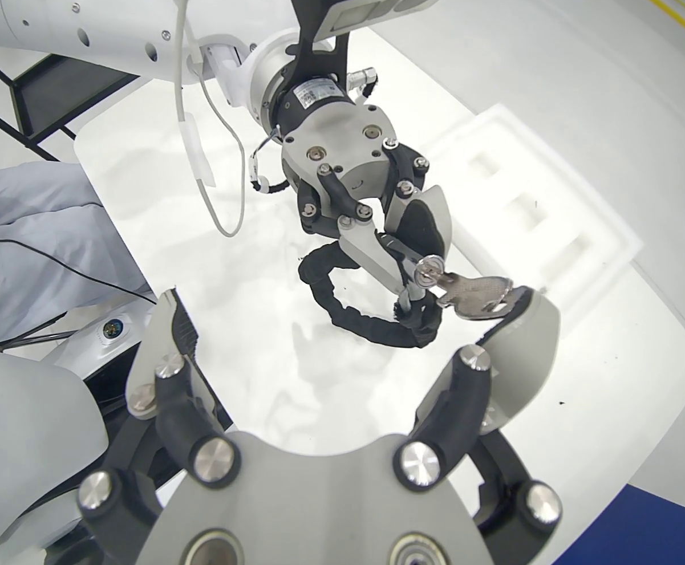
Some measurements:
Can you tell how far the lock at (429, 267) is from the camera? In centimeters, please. 14.1 centimeters
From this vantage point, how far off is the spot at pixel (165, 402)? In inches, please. 2.7 inches
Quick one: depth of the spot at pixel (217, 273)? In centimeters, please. 39.8 centimeters
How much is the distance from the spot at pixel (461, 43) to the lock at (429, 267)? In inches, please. 66.1 inches
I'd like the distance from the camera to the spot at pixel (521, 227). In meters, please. 0.390 meters
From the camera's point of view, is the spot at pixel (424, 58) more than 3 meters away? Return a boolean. false
